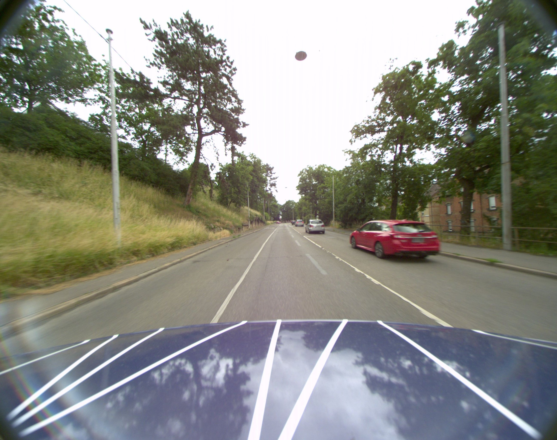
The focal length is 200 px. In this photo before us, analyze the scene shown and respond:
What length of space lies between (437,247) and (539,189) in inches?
226

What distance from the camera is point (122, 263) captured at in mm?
7368

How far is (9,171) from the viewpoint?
1138cm

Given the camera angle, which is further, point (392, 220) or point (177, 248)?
point (392, 220)

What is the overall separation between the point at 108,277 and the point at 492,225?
17.5 meters

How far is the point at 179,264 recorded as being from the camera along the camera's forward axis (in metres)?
8.38

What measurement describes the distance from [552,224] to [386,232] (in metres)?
6.05

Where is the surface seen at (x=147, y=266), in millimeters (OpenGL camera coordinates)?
(-5198, -1738, -7693)

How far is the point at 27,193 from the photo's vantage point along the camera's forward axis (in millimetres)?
10381

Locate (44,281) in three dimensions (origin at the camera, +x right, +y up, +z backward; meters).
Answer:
(-5.97, -1.50, -4.97)

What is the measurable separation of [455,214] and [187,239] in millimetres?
44856

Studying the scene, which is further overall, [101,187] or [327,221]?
[327,221]

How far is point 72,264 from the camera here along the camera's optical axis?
5.44m

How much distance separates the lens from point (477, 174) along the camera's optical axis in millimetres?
10558

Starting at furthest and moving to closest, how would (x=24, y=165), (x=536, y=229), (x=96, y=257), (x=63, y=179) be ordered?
(x=63, y=179) > (x=24, y=165) > (x=536, y=229) > (x=96, y=257)

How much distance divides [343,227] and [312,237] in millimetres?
13048

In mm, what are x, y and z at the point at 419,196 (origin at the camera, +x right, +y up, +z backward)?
(11356, 2073, -15905)

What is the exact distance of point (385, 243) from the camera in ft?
22.7

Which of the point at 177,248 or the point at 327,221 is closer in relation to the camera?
the point at 177,248

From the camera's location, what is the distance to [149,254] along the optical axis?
865 centimetres

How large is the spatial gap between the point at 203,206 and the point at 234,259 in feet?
61.2

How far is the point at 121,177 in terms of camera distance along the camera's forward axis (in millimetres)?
18115

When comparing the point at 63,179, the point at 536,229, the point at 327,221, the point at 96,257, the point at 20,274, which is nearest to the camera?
the point at 20,274
